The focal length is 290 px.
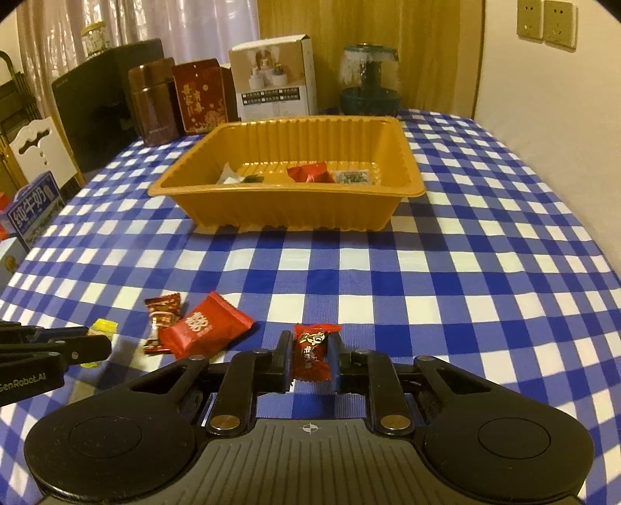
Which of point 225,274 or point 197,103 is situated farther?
point 197,103

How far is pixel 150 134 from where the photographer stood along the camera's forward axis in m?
0.517

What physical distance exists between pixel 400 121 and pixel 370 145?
0.220 metres

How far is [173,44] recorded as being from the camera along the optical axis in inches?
40.99

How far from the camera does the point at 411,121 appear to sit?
53.0 centimetres

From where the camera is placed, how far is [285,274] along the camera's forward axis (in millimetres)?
256

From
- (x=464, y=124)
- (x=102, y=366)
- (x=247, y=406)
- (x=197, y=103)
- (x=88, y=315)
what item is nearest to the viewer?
(x=247, y=406)

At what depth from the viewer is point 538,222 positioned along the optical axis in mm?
287

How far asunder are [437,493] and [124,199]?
1.611ft

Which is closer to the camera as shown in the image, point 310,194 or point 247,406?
point 247,406

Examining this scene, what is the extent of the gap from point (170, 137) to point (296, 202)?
1.509 ft

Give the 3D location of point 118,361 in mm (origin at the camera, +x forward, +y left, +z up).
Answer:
(197, 160, -77)

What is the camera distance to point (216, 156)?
37.4 centimetres

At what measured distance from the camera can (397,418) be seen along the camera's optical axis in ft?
0.190

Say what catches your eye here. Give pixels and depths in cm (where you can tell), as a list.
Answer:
- small red candy (313, 352): 12.9 cm
- red packet (206, 330): 19.4 cm
- milk carton (33, 210)
- orange tray (287, 210): 27.5 cm
- brown candy (161, 315): 21.5 cm

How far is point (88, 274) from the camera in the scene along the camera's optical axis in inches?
10.64

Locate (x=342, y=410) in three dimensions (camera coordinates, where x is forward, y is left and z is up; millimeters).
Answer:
(168, -21, -89)

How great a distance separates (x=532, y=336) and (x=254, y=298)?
240 millimetres
